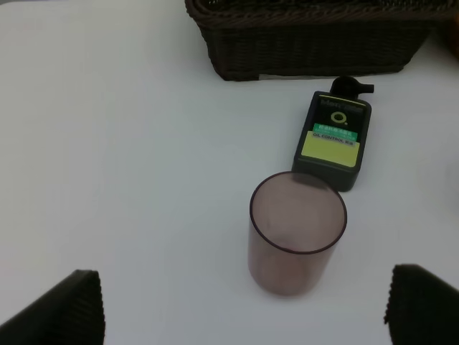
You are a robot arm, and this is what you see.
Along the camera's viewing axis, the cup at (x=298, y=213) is 361 millimetres out.
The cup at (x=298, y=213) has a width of 64 millimetres.
